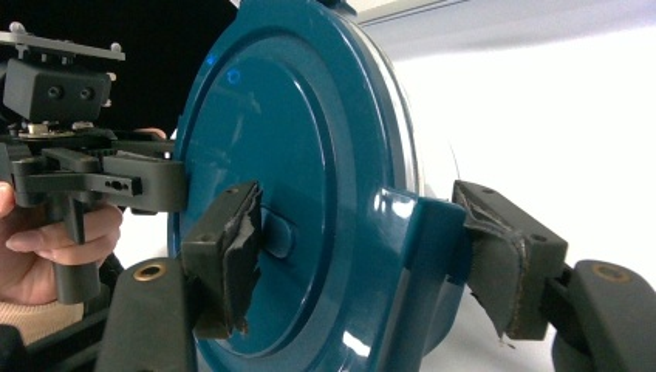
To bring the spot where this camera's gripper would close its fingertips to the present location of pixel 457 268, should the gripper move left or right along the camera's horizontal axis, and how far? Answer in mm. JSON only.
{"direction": "right", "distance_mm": 21}

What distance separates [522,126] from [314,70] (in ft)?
0.379

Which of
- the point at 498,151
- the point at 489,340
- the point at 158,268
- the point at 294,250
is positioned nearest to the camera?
the point at 158,268

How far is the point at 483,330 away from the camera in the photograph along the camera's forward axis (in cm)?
13.1

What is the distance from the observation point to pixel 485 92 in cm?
17.6

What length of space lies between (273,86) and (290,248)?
1.88 inches

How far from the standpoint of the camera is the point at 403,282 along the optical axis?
6.3 centimetres

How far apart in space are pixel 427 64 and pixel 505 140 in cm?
8.0

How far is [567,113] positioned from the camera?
14.4 cm

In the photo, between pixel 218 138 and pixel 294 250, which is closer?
pixel 294 250

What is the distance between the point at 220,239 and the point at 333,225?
0.082 ft

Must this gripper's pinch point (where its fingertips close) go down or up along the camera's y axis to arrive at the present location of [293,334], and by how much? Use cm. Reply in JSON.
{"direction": "down", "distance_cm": 3.0}

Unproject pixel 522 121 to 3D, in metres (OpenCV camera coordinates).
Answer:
(0.091, -0.030, 0.156)

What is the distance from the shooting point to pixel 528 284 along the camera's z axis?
0.064 meters

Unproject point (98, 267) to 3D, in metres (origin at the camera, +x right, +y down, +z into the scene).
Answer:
(-0.161, 0.058, 0.235)

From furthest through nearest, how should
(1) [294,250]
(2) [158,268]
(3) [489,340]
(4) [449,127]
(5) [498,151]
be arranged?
(4) [449,127] → (5) [498,151] → (3) [489,340] → (1) [294,250] → (2) [158,268]

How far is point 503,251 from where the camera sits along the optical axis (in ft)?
0.223

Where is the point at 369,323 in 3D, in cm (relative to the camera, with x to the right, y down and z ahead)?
(0.8, 2.7, 6.7)

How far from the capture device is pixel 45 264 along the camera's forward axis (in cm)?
23.2

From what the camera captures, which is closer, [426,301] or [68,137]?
[426,301]

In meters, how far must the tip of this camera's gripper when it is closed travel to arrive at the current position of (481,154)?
0.085

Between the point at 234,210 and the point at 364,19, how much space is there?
24.8 cm

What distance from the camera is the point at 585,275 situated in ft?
0.198

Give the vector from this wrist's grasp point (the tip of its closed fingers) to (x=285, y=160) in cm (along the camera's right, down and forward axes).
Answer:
(-2.0, -1.3, -2.2)

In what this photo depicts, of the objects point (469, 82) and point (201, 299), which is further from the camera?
point (469, 82)

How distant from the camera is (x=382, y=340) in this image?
0.064 meters

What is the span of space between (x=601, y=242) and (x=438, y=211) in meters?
0.095
